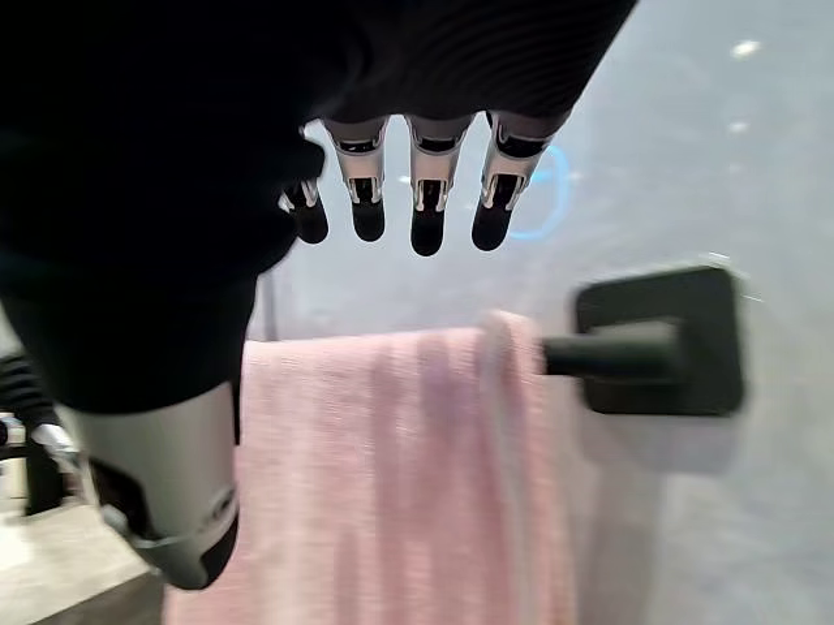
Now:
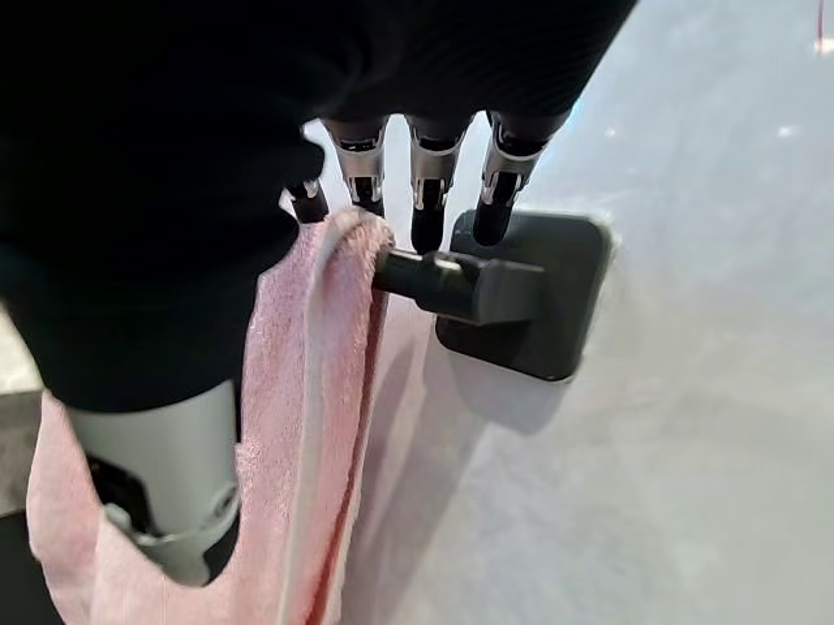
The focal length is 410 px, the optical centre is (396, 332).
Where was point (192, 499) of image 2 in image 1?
on the gripper
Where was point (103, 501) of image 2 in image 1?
on the gripper
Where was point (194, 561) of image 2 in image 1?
on the gripper
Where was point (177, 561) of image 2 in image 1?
on the gripper
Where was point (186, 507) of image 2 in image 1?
on the gripper
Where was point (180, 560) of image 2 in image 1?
on the gripper
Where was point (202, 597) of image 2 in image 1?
out of view
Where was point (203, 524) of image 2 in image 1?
on the gripper
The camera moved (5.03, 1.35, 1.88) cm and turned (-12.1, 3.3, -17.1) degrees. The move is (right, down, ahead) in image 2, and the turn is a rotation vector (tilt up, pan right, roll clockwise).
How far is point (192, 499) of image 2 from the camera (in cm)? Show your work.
Same point in image 1: it moves with the camera, so can't triangulate
Estimated depth: about 6.9 cm
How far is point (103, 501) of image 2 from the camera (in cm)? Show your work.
Same point in image 1: it moves with the camera, so can't triangulate
Estimated depth: about 6.6 cm
